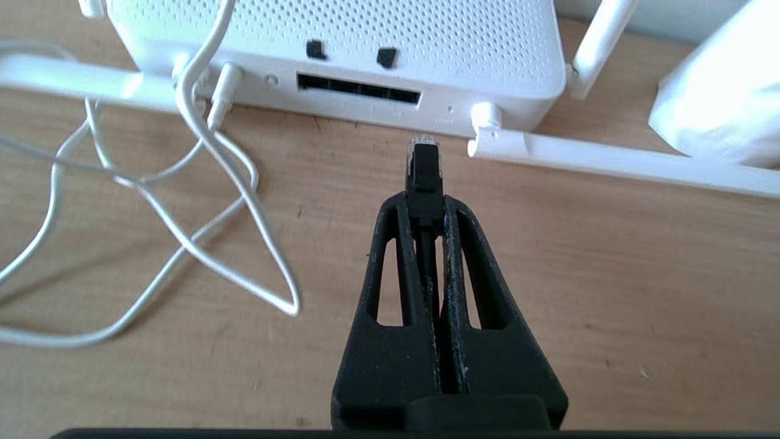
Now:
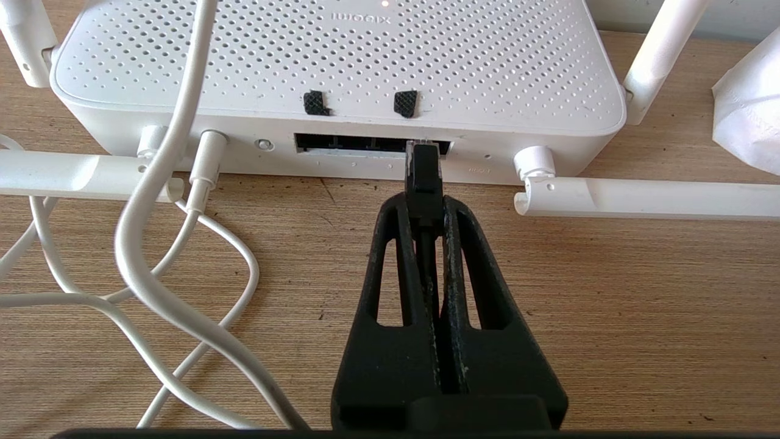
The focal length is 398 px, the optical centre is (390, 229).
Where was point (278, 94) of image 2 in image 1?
[287, 40]
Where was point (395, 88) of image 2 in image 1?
[380, 45]
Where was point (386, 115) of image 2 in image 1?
[370, 66]
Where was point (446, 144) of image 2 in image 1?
[417, 95]
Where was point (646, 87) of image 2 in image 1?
[589, 67]
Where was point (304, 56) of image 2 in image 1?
[310, 11]
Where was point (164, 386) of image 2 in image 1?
[183, 247]
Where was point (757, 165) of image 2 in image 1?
[679, 148]
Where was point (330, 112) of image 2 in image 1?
[326, 59]
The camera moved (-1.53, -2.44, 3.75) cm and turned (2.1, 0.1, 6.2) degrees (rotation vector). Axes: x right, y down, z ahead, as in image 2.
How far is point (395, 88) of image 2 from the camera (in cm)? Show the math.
In image 1: (380, 45)
Lens distortion: small
With the camera's turn undone = (380, 45) rotated by (-2.1, -0.1, -6.2) degrees = (361, 65)
Shift in x = 361 - 395 = -34 px
Pixels from centre = 361 - 390 = -29 px
Depth = (focal length * move right - pixels from centre * move ahead) / shift = (398 * (-1.53) - (-29) * 3.75) / (-34) = (-608.94 - (-108.75)) / (-34) = -500.19 / (-34) = 14.7 cm
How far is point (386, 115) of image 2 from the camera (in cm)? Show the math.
In image 1: (370, 66)
Lens distortion: small
With the camera's turn undone = (370, 66) rotated by (-2.1, -0.1, -6.2) degrees = (353, 86)
Shift in x = 353 - 386 = -33 px
Pixels from centre = 353 - 390 = -37 px
Depth = (focal length * move right - pixels from centre * move ahead) / shift = (398 * (-1.53) - (-37) * 3.75) / (-33) = (-608.94 - (-138.75)) / (-33) = -470.19 / (-33) = 14.2 cm
